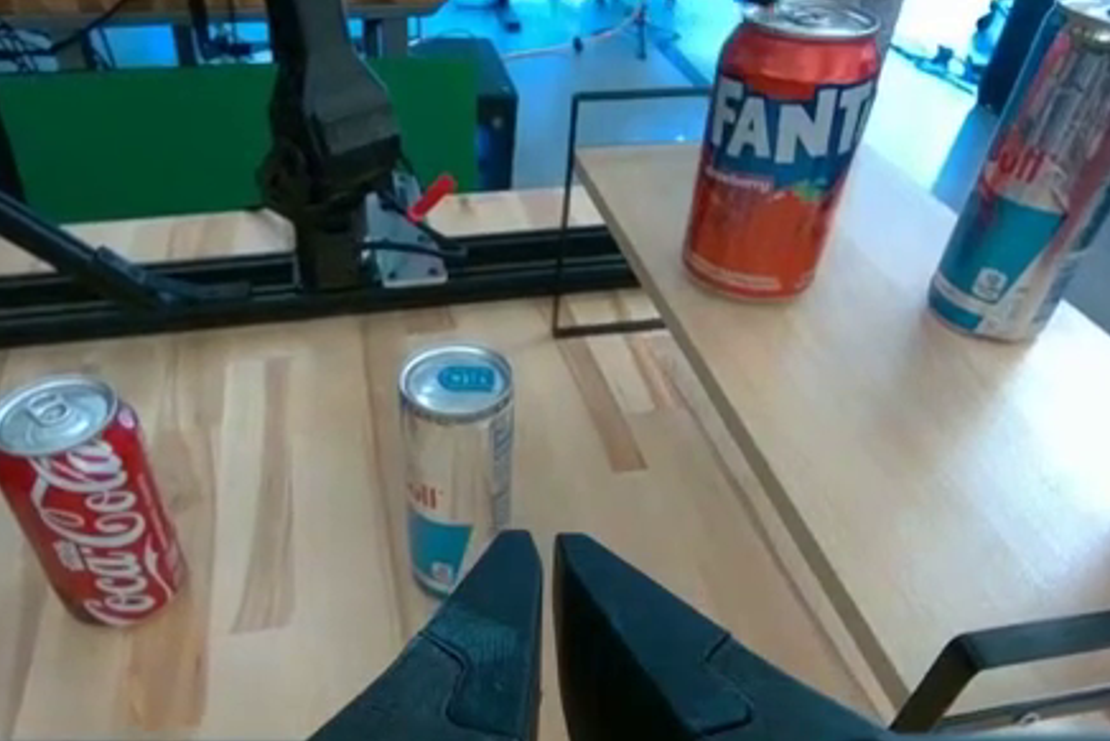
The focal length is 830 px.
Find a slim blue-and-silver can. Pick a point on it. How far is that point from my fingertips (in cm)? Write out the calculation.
Where the fingertips would meet: at (567, 574), depth: about 10.9 cm
Slim blue-and-silver can: at (456, 375), depth: about 37.1 cm
Ahead = object depth - fingertip depth = 37.1 - 10.9 = 26.2 cm
Right of the fingertips: about -2.4 cm
Down from the fingertips: about -4.4 cm
Straight-line distance = sqrt(ahead^2 + right^2 + down^2) = sqrt(26.2^2 + (-2.4)^2 + (-4.4)^2) = 26.7 cm
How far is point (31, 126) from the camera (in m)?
1.475
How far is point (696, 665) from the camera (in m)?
0.070
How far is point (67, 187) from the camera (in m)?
1.545
